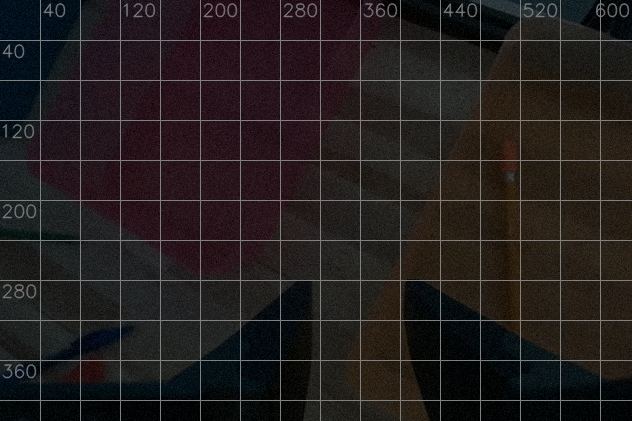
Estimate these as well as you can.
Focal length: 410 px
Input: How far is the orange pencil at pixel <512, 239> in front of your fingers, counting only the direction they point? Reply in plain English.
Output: Along where the gripper points, the separation between its tips and the orange pencil at pixel <512, 239> is 172 mm.
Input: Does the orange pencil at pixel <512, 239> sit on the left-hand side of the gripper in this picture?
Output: No.
